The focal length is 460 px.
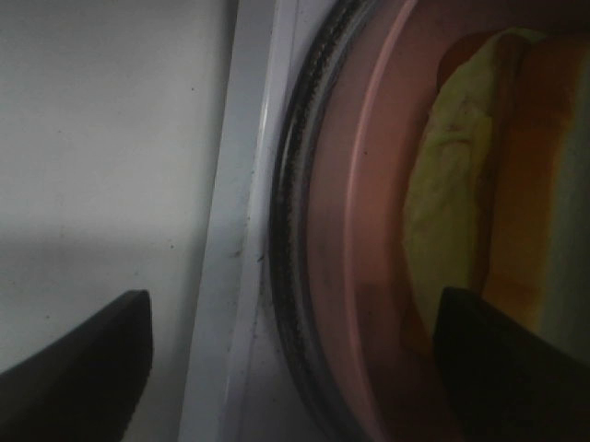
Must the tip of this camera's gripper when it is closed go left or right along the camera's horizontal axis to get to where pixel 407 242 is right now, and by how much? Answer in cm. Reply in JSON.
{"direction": "right", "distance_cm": 4.0}

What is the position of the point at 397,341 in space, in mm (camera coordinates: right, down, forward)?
(39, 53, 177)

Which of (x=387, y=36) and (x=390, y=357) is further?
(x=390, y=357)

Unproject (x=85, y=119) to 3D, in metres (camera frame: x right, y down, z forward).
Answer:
(-0.074, -0.030, 0.163)

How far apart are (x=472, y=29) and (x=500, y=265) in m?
0.10

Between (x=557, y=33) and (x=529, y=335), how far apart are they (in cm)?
15.8

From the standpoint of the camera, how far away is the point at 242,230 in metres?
0.15

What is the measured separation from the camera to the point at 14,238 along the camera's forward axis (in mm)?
153

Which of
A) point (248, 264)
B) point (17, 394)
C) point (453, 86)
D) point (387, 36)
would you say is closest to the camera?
point (17, 394)

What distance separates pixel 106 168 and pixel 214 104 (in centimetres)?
5.0

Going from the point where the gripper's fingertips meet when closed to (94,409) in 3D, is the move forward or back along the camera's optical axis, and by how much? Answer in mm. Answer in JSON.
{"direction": "back", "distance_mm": 33}

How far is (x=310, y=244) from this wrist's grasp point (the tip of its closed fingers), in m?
0.03

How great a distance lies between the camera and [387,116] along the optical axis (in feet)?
0.57

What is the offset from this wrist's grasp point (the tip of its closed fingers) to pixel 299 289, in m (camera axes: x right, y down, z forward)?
(0.001, -0.003, 0.029)

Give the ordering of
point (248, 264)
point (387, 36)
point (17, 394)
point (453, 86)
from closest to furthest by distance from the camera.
point (17, 394), point (387, 36), point (248, 264), point (453, 86)

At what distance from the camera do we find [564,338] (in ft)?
0.54

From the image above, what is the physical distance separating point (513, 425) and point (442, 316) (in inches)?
1.38

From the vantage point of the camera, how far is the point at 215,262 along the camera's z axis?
165 millimetres

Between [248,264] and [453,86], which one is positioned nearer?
[248,264]

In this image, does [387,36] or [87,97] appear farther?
[87,97]

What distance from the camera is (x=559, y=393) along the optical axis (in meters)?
0.07

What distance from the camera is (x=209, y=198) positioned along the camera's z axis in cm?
19.2

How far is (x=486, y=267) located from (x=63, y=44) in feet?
0.56

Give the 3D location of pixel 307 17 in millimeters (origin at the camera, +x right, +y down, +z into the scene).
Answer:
(4, -64, 159)

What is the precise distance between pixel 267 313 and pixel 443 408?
0.263ft

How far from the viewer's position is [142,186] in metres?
0.18

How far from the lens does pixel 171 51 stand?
179 mm
